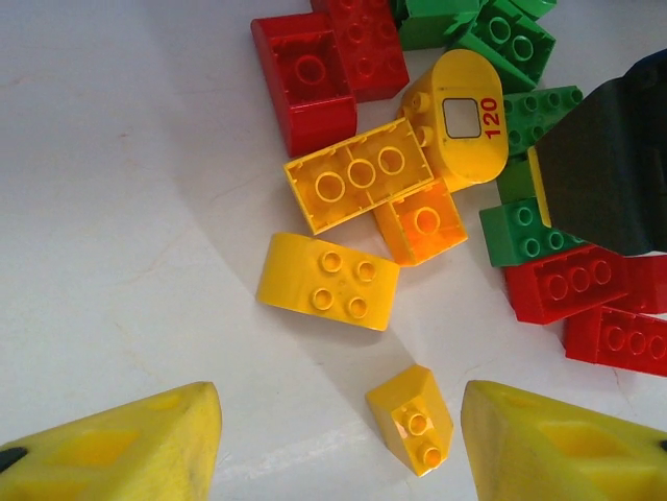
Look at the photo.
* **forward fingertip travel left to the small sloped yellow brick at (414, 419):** 5.5 centimetres
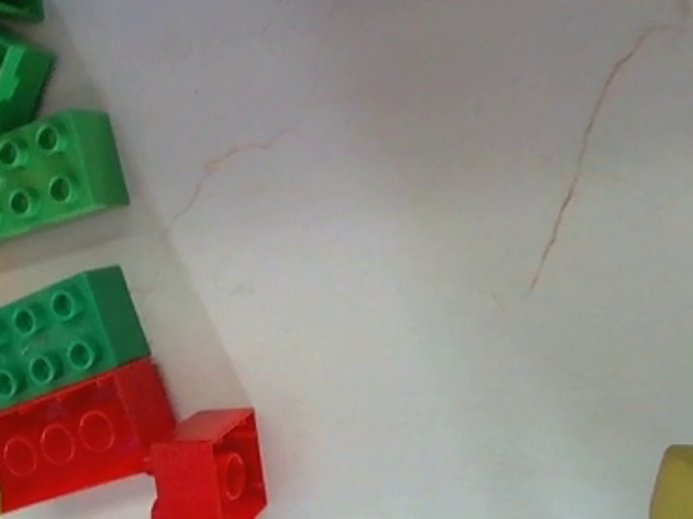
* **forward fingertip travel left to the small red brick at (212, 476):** 7.8 centimetres
